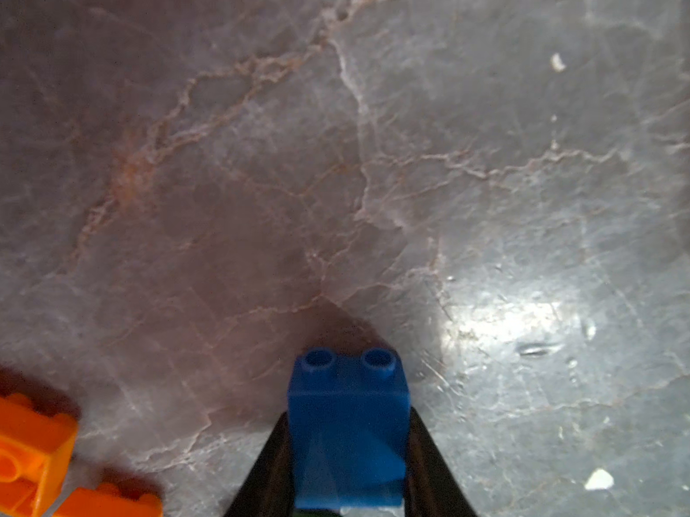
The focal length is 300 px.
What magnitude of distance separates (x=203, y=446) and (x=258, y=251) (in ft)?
0.234

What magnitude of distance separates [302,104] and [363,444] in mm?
84

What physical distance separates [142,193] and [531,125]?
10.1cm

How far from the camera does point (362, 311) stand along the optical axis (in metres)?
0.087

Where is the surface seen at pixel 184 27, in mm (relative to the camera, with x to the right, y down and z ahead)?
(-38, -51, 70)

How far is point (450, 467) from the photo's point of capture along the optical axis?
101 mm

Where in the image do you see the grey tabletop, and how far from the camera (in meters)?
(248, 178), 0.078 meters

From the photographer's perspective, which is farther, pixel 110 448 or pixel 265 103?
pixel 110 448

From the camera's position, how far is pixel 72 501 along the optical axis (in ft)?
0.335

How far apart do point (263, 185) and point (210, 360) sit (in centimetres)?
5.5

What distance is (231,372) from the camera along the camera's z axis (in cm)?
9.6

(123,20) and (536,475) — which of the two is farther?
(536,475)

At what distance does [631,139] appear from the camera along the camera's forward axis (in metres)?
0.070

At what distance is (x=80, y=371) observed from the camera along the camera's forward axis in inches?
3.92

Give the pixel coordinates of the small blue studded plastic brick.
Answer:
(347,424)

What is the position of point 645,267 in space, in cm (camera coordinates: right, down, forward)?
(8.0, 0.2, 7.9)

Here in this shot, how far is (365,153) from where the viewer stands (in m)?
0.075

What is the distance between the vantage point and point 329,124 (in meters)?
0.074

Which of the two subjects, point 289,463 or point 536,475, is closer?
point 289,463
